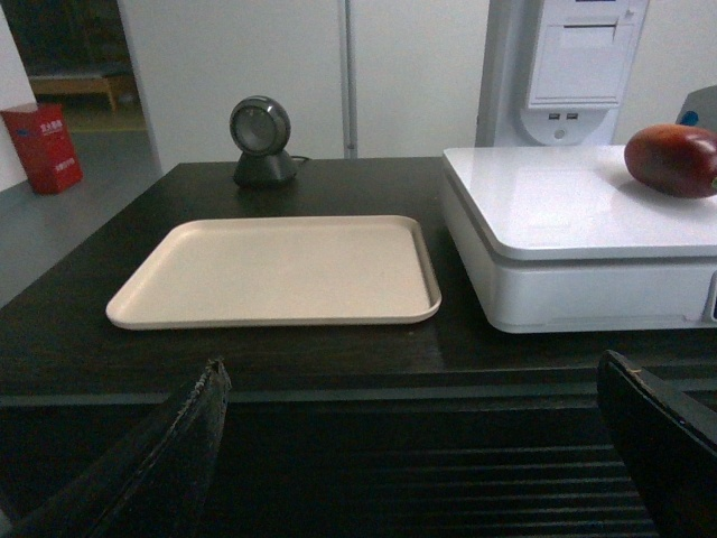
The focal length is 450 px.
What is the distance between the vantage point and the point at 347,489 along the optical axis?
38.9 cm

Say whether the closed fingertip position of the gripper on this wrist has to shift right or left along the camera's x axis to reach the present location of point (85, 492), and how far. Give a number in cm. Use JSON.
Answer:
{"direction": "left", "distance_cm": 5.0}

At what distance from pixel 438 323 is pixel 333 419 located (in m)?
0.12

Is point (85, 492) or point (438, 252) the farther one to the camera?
point (438, 252)

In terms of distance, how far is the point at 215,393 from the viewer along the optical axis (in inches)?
3.72

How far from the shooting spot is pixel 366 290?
0.44m

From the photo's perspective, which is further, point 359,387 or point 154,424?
point 359,387

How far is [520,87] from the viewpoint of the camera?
0.58 metres

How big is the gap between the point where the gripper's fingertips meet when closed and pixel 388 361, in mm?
258

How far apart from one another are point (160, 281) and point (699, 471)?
47.1 centimetres

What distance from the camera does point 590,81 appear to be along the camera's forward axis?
1.841 feet

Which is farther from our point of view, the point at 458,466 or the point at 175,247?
the point at 175,247

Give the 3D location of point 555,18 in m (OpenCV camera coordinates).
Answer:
(0.215, -0.304, 0.524)

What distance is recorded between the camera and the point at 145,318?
0.40 metres

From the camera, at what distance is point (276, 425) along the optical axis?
352 mm

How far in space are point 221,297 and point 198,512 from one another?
1.191 feet

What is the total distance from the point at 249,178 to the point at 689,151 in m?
0.57

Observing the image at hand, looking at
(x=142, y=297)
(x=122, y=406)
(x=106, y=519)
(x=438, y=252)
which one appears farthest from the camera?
(x=438, y=252)

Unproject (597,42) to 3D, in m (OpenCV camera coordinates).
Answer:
(0.271, -0.283, 0.538)

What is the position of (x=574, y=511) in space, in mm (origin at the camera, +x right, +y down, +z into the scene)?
(186, 213, 412)

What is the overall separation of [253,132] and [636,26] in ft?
1.72

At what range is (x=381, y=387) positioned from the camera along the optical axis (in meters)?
0.34

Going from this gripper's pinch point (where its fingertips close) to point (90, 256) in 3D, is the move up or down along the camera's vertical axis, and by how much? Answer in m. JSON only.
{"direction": "up", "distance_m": 0.049}

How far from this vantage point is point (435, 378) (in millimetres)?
344

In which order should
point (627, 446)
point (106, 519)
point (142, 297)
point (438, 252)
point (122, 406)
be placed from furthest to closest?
point (438, 252) > point (142, 297) > point (122, 406) > point (627, 446) > point (106, 519)

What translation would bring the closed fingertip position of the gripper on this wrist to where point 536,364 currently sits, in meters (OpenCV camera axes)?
(0.118, 0.043, 0.245)

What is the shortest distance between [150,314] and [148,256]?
0.440 ft
